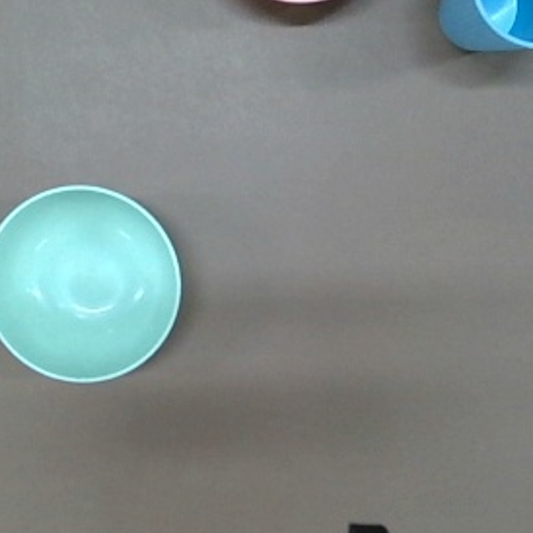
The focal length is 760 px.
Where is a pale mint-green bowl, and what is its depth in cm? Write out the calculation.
Position in the image: (80, 267)
Opposite edges: (81, 185), (81, 382)
Apparent size = 382 − 185 = 197 px
Actual size ≈ 13.6 cm
Distance from the camera = focal length × actual size ÷ apparent size = 760 × 13.6 ÷ 197 = 52.5 cm
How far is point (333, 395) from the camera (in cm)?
56.6
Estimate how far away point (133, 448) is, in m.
0.58
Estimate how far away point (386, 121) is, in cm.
53.9
